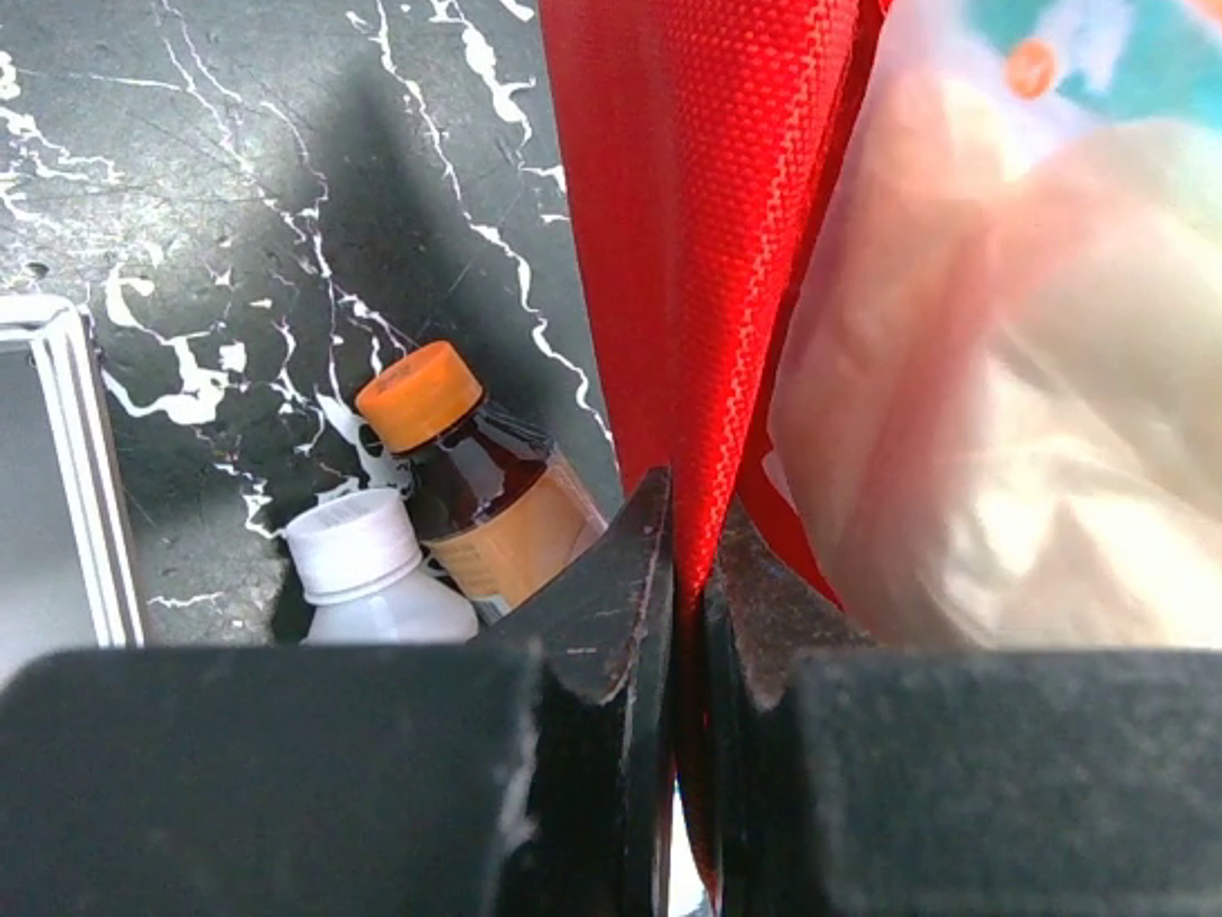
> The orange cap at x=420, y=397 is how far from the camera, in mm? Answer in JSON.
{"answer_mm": 218}
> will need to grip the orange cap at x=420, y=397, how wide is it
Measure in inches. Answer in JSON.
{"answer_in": 1}
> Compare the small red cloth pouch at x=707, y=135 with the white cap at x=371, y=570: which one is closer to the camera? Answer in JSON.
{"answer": "small red cloth pouch"}
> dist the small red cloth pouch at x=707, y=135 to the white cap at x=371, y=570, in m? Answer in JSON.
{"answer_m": 0.16}
